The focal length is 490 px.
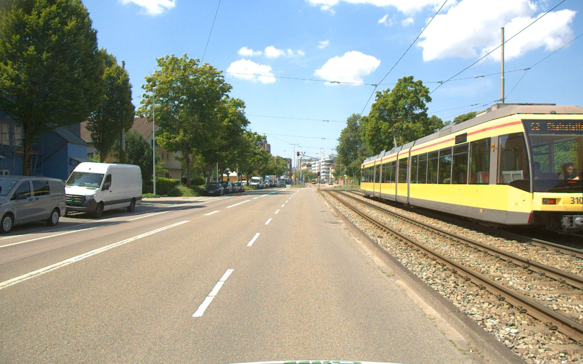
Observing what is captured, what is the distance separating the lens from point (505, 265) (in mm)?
9305

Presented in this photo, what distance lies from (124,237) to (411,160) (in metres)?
15.2

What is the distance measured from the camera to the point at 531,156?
652 inches

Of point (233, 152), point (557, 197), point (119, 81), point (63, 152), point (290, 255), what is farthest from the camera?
point (233, 152)

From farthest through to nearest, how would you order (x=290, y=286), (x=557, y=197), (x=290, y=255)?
1. (x=557, y=197)
2. (x=290, y=255)
3. (x=290, y=286)

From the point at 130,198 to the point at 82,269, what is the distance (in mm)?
20446

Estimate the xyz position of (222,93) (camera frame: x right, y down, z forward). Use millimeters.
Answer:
(-8536, -9430, 56815)

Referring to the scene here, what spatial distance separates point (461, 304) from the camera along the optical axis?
5953 millimetres

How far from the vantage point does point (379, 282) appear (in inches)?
296

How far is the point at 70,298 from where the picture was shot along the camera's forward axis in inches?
246

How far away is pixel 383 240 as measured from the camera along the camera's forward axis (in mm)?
12733

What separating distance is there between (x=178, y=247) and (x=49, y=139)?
84.0 ft

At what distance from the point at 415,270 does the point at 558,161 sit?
29.7 ft

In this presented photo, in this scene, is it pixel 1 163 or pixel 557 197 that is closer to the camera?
pixel 557 197

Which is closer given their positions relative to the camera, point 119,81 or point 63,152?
point 63,152

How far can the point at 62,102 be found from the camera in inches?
1055

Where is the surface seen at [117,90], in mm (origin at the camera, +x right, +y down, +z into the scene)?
(-13587, -6383, 37201)

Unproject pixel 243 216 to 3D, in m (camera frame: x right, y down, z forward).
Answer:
(-2.26, 1.55, 21.17)

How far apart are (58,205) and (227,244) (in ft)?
38.1

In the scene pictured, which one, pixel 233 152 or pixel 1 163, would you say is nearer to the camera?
pixel 1 163

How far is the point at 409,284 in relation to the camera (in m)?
7.57

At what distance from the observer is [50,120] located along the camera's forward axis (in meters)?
27.6

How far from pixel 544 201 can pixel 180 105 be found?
165 feet
